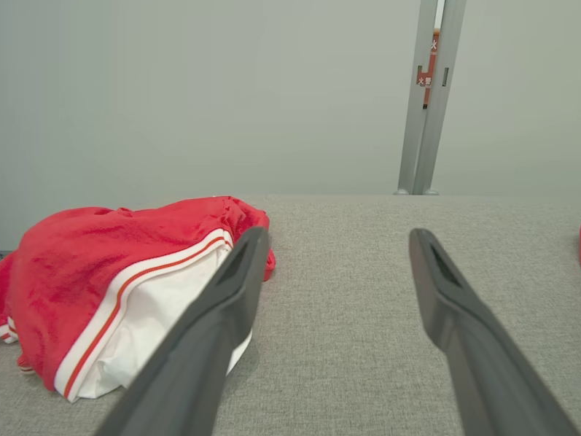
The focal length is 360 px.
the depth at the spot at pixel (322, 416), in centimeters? Roughly 21.1 cm from the viewpoint.
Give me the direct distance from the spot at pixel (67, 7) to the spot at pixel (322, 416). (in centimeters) It's about 77.7 cm.
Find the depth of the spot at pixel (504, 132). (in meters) Around 0.703 m.
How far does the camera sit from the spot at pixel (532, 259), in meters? 0.321 m or so.
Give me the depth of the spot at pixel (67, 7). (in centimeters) Somewhere near 65.1 cm.
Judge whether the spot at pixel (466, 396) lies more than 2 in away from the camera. yep
